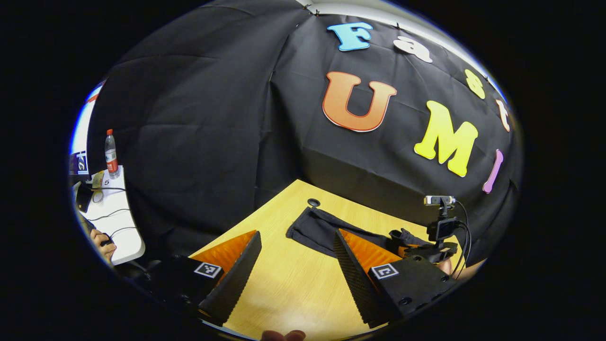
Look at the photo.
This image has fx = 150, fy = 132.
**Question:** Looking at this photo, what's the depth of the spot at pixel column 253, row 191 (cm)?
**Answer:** approx. 81.7 cm

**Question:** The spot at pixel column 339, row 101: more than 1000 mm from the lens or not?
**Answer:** no

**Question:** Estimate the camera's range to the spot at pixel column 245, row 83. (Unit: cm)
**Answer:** approx. 50.5 cm

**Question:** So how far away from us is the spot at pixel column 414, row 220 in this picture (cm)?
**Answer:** approx. 57.3 cm

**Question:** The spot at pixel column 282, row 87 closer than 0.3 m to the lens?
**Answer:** no

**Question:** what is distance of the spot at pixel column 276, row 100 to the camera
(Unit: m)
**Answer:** approx. 0.630 m

